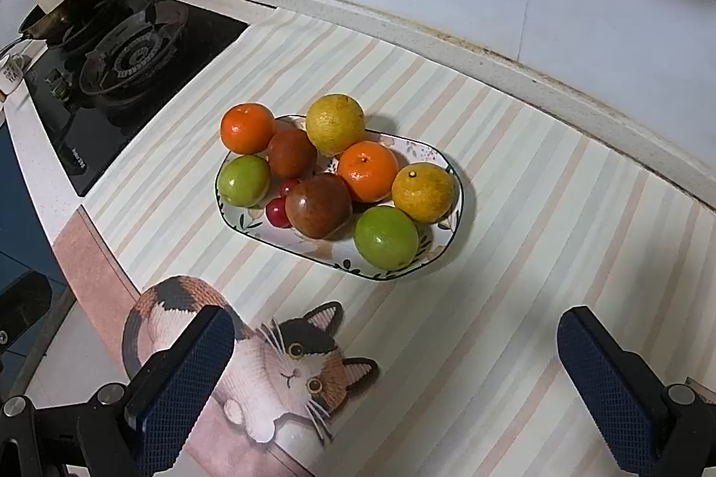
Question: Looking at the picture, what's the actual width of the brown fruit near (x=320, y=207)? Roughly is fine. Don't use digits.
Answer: sixty-two millimetres

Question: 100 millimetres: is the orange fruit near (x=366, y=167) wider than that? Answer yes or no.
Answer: no

